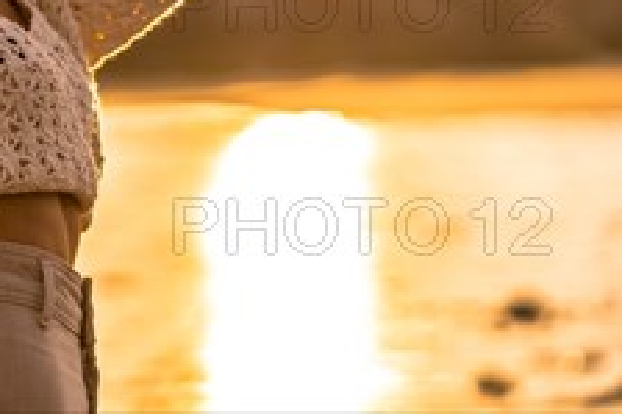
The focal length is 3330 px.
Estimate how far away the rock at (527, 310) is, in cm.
1235.2
